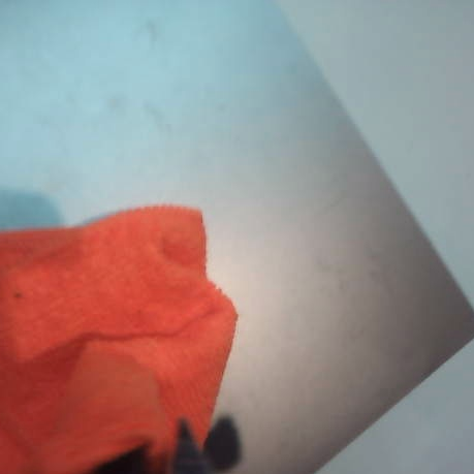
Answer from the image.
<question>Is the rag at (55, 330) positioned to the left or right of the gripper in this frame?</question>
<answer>left</answer>
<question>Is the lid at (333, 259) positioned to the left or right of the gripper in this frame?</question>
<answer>right</answer>
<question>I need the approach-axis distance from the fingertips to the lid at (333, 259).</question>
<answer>0.106 meters</answer>
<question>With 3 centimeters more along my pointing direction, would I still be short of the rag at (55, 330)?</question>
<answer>yes</answer>
